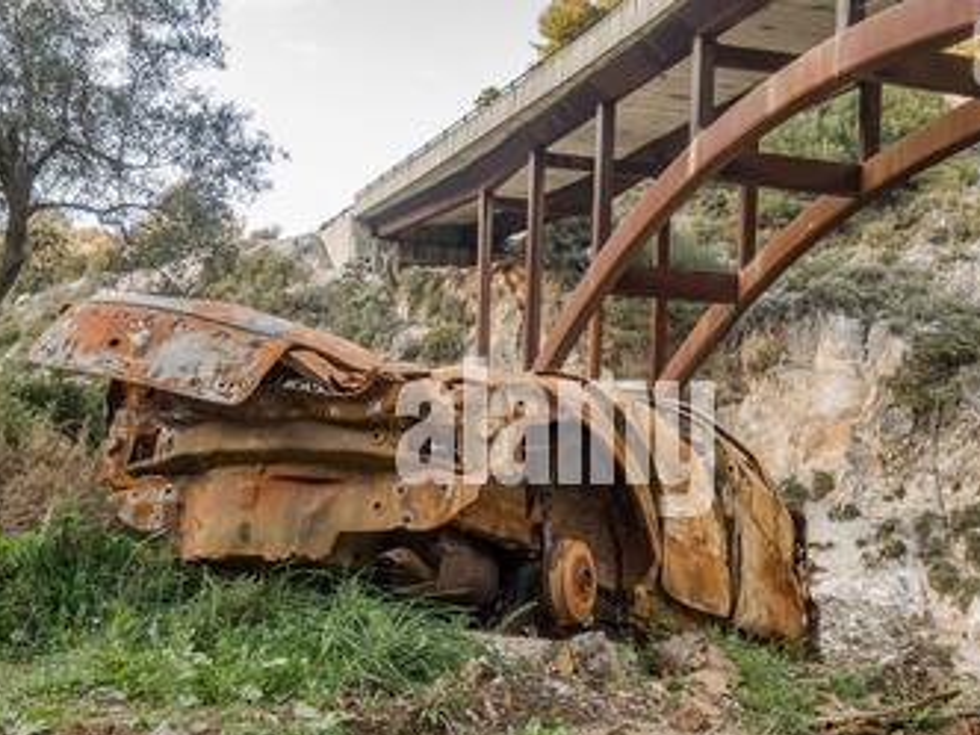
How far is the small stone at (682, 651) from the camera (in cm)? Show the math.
Endpoints: (650, 653), (706, 653)
Physical size ≈ 24.7 cm
Apparent size = 706 − 650 = 56 px
Focal length ≈ 1330 px
Distance from the camera = focal length × physical size / apparent size = 1330 × 24.7 / 56 = 586.6 cm
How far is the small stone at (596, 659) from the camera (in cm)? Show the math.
Endpoints: (573, 655), (621, 655)
Physical size ≈ 18.8 cm
Apparent size = 621 − 573 = 48 px
Distance from the camera = focal length × physical size / apparent size = 1330 × 18.8 / 48 = 520.9 cm
